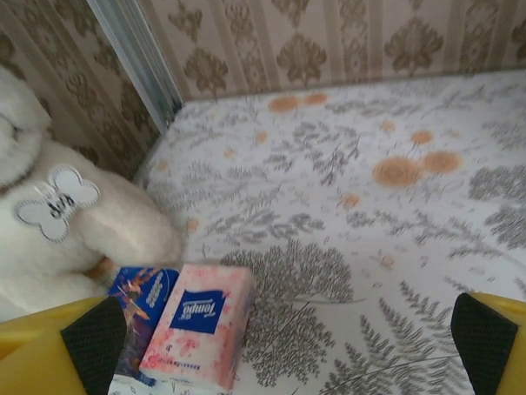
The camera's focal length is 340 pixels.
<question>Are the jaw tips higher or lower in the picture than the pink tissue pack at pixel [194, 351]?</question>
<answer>Higher.</answer>
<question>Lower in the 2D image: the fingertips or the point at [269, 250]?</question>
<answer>The fingertips.</answer>
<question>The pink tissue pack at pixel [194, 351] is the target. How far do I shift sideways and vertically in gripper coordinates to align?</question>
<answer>Left: 5.5 cm, down: 10.7 cm.</answer>
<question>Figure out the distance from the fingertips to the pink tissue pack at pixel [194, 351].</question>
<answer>~13.9 cm.</answer>
